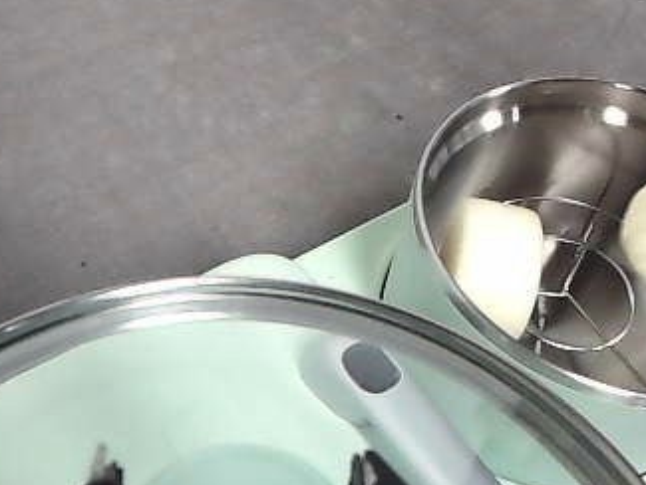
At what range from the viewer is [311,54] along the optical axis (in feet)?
1.993

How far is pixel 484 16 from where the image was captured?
0.650 meters

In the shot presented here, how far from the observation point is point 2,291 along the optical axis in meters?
0.473

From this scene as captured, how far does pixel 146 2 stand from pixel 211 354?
377mm

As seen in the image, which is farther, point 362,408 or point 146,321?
point 362,408

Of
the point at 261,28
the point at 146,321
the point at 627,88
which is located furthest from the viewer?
the point at 261,28

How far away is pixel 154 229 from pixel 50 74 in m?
0.140

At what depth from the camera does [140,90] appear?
57.1 cm

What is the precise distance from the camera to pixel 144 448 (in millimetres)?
288

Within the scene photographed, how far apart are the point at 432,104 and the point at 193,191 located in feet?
0.560

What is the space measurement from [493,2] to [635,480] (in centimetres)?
54.0

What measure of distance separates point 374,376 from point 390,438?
0.023 metres

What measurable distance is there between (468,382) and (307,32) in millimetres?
470

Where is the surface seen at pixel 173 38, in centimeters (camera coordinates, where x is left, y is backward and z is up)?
(10.0, -60.1, 13.6)

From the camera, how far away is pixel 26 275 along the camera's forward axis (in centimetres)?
48.1

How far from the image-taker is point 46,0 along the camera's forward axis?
0.608 meters

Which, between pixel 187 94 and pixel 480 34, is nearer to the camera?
pixel 187 94

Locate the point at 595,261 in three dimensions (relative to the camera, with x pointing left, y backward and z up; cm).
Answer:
(-12.7, -43.8, -0.9)

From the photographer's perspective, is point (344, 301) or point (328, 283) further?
point (328, 283)

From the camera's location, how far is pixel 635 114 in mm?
418

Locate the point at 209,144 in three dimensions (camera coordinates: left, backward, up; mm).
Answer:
(69, -551, 60)

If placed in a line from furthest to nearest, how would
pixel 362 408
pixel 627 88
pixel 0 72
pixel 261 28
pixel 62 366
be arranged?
1. pixel 261 28
2. pixel 0 72
3. pixel 627 88
4. pixel 362 408
5. pixel 62 366

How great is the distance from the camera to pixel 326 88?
23.26 inches
